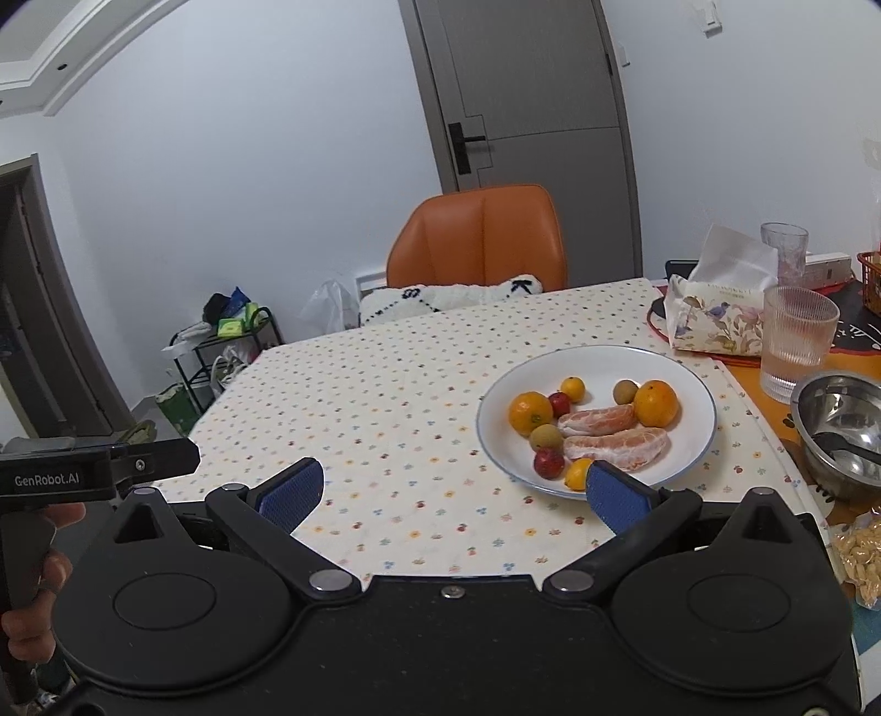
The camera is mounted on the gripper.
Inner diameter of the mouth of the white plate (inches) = 7.5
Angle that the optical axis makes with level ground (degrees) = 27
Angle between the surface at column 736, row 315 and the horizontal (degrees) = 47
